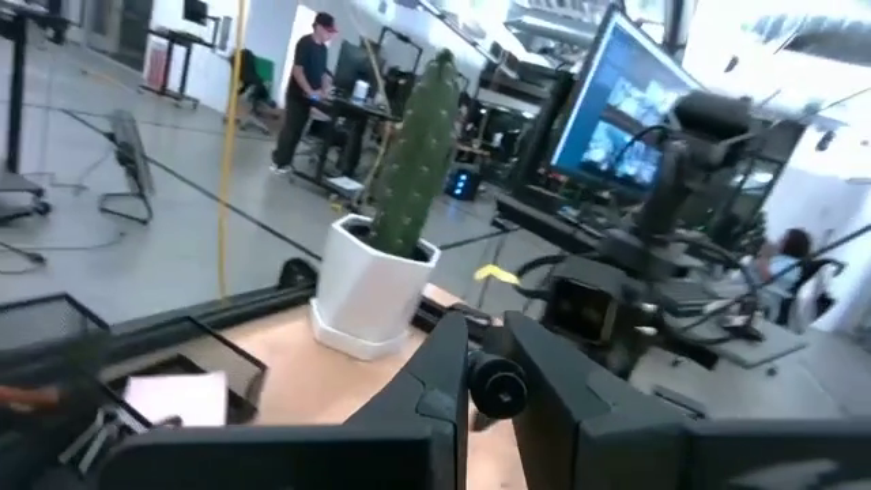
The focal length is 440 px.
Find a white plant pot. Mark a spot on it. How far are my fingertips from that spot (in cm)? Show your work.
Where the fingertips would meet: at (479, 326), depth ≈ 11.0 cm
White plant pot: at (373, 281), depth ≈ 49.4 cm
Forward = object depth − fingertip depth = 49.4 − 11.0 = 38.4 cm
Right of the fingertips ≈ -8.3 cm
Down from the fingertips ≈ 1.6 cm
Total distance = √(forward² + right² + down²) = √(38.4² + (-8.3)² + 1.6²) = 39.3 cm
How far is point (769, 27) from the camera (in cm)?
363.8
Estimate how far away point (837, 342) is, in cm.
495.7
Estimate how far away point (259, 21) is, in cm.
551.3
